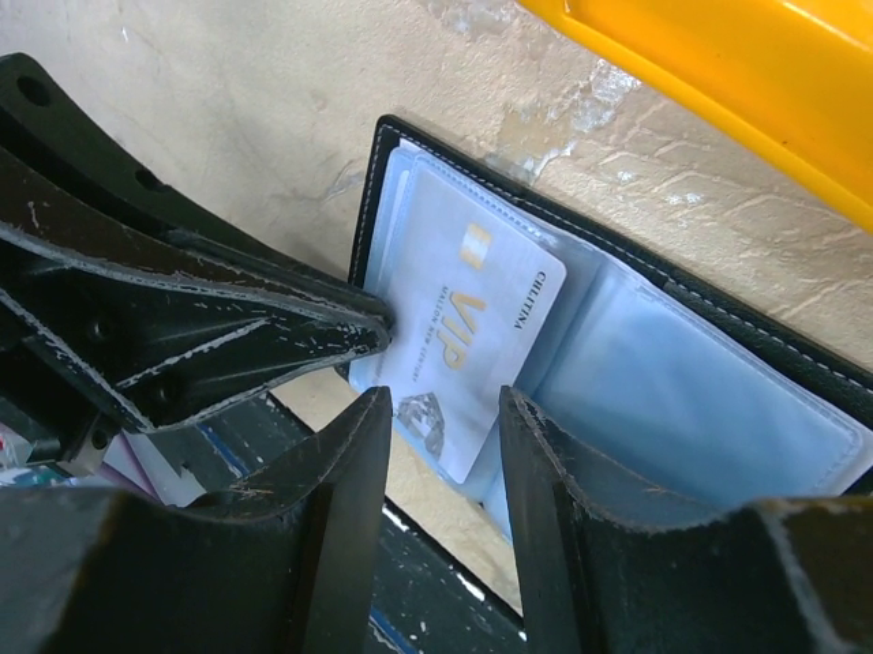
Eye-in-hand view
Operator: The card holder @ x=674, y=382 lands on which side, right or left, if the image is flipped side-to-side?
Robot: left
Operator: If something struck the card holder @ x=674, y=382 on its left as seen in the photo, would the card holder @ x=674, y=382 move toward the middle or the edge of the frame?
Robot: the edge
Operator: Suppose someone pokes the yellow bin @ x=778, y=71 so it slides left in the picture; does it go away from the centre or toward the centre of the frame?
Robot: toward the centre
